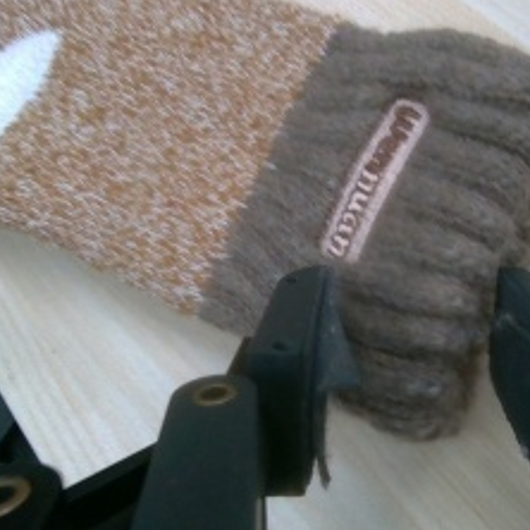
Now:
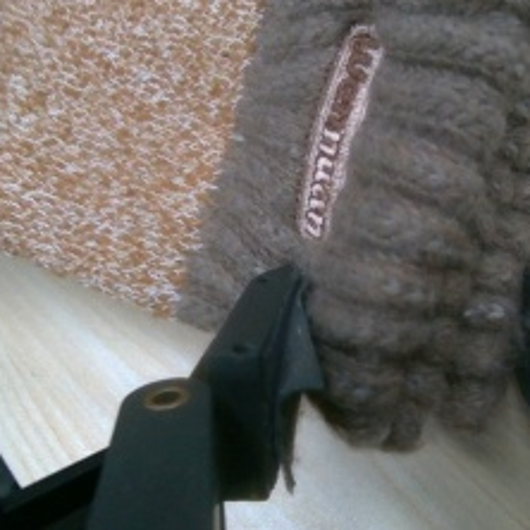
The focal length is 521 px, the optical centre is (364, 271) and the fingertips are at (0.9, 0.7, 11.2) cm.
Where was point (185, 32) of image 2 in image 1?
[236, 73]
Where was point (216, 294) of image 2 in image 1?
[234, 299]
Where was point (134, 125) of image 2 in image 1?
[180, 145]
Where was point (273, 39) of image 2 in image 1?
[323, 93]
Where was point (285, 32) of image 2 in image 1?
[338, 90]
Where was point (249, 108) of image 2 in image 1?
[288, 143]
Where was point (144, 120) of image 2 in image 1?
[189, 142]
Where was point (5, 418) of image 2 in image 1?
[23, 387]
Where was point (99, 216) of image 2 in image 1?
[140, 221]
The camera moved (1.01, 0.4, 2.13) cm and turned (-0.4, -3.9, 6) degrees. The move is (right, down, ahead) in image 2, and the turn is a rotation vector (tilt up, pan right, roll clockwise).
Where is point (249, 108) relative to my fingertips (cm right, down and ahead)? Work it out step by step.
In image 1: (288, 143)
Lens distortion: small
Without the rotation = (288, 143) rotated by (0.4, 3.9, -6) degrees = (311, 147)
Shift in x = 311 - 249 = 62 px
Pixels from centre = 311 - 364 = -53 px
Depth = (focal length * move right - pixels from centre * move ahead) / shift = (521 * 1.01 - (-53) * 2.13) / 62 = (526.21 - (-112.89)) / 62 = 639.1 / 62 = 10.3 cm
Right of the camera = (x - centre x) * depth / focal length = (249 - 364) * 10.3 / 521 = -2.3 cm
Down from the camera = (y - centre y) * depth / focal length = (108 - 271) * 10.3 / 521 = -3.2 cm
Offset = (right, down, depth) - fingertips = (-2.3, -3.2, 10.3) - (0.9, 0.7, 11.2) = (-3.2, -3.9, -0.9) cm
Between the fingers? no
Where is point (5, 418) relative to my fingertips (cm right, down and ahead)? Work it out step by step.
In image 1: (23, 387)
Lens distortion: small
Without the rotation = (23, 387) rotated by (0.4, 3.9, -6) degrees = (85, 410)
Shift in x = 85 - 5 = 80 px
Pixels from centre = 85 - 364 = -279 px
Depth = (focal length * move right - pixels from centre * move ahead) / shift = (521 * 1.01 - (-279) * 2.13) / 80 = (526.21 - (-594.27)) / 80 = 1120.48 / 80 = 14.0 cm
Right of the camera = (x - centre x) * depth / focal length = (5 - 364) * 14.0 / 521 = -9.6 cm
Down from the camera = (y - centre y) * depth / focal length = (418 - 271) * 14.0 / 521 = 4.0 cm
Offset = (right, down, depth) - fingertips = (-9.6, 4.0, 14.0) - (0.9, 0.7, 11.2) = (-10.5, 3.3, 2.8) cm
Between the fingers? no
